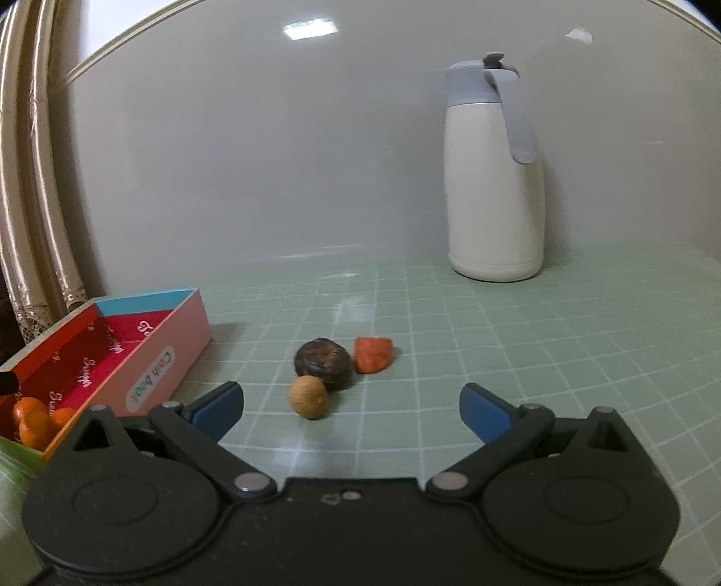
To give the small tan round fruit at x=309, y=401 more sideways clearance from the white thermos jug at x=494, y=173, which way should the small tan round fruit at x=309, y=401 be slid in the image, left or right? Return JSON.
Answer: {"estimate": "left"}
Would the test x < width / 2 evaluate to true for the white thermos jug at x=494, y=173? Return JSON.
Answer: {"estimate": "no"}
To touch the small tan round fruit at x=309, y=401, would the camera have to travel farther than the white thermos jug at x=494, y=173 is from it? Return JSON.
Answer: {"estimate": "no"}
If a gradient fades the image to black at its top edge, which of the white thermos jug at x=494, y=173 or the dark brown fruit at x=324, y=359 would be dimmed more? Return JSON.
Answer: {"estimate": "the white thermos jug"}
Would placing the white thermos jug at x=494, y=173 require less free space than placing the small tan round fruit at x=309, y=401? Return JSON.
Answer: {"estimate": "no"}
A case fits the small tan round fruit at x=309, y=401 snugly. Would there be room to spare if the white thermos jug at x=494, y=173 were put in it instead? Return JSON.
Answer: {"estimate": "no"}
